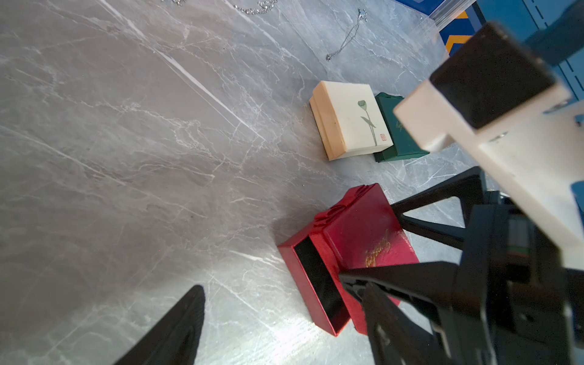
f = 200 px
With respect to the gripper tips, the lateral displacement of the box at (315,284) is 28 mm to the right.
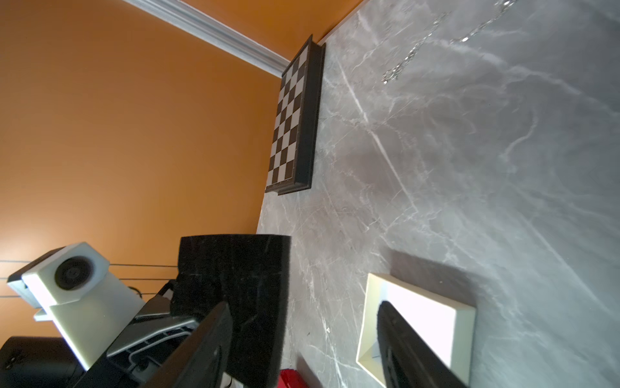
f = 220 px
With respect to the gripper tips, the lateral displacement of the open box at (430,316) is 116 mm to the right.
